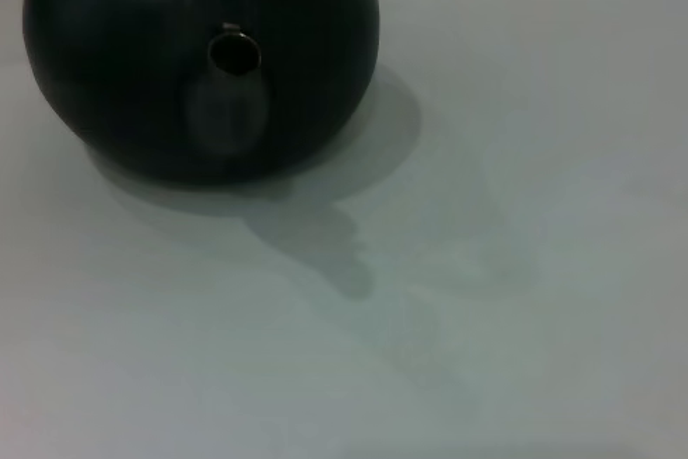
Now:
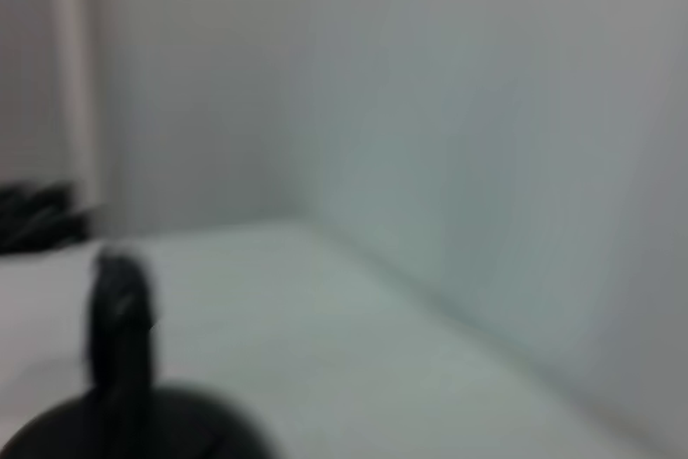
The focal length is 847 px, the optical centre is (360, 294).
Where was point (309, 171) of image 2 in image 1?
out of view
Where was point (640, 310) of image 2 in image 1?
out of view
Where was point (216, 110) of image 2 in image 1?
out of view
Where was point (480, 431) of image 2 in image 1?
out of view
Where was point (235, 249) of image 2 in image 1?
out of view
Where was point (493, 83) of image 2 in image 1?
out of view
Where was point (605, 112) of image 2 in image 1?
out of view
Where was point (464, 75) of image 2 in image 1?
out of view
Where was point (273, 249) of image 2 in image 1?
out of view
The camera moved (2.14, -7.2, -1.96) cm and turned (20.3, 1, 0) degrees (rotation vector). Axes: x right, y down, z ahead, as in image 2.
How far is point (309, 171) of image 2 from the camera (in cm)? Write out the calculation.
Match in image 1: out of view, so can't triangulate
Depth by eye: about 79.2 cm
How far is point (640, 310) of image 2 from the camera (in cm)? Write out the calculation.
Match in image 1: out of view, so can't triangulate
Depth by eye: about 47.6 cm
